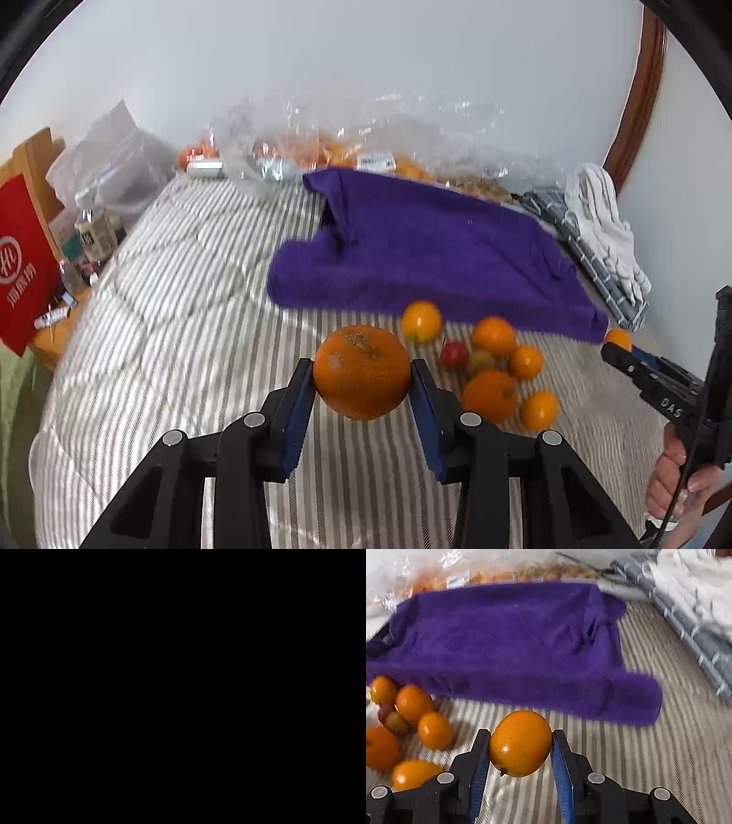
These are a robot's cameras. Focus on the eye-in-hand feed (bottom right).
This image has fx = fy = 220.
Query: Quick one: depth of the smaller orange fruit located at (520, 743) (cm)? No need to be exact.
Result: Estimated at 10 cm.
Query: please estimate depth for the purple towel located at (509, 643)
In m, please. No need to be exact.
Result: About 0.27 m from the camera.
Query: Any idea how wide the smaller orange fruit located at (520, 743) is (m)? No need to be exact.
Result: The smaller orange fruit located at (520, 743): about 0.03 m.
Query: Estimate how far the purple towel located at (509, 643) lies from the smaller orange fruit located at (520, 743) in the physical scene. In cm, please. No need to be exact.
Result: Estimated: 18 cm.
